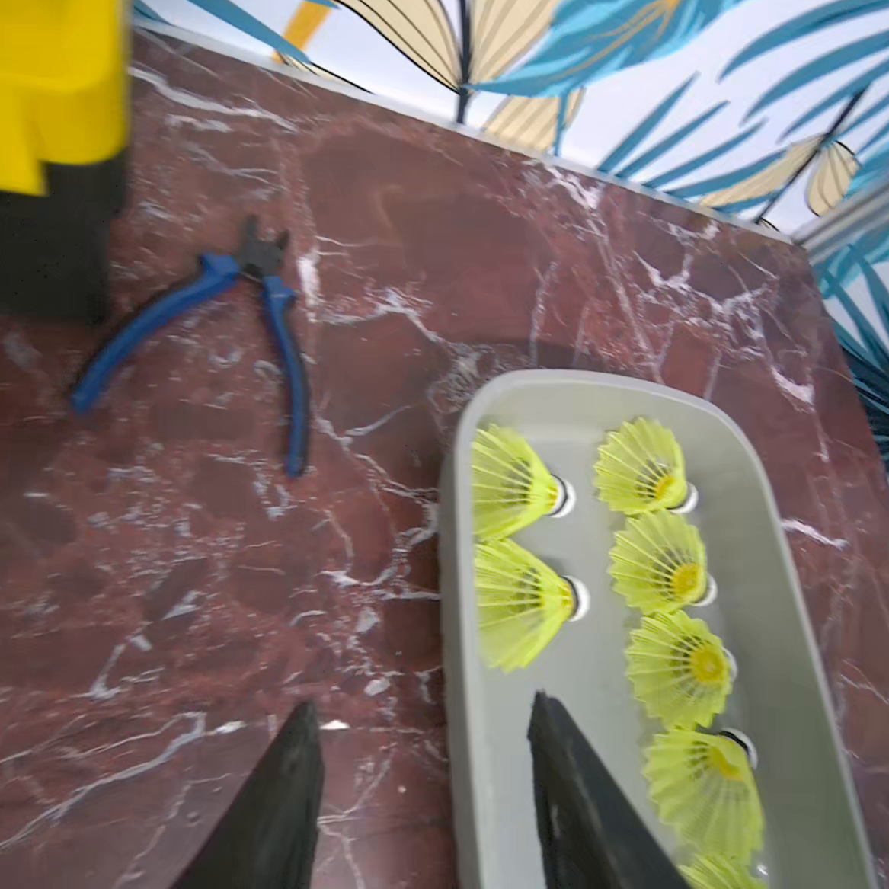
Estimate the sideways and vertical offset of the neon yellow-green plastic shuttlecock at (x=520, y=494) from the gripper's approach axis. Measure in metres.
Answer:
0.054 m to the right / 0.072 m down
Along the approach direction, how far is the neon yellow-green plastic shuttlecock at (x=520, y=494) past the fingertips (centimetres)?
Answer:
Approx. 18.0 cm
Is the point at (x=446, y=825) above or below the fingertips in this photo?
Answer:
Below
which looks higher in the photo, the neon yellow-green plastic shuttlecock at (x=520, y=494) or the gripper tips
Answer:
The neon yellow-green plastic shuttlecock at (x=520, y=494)
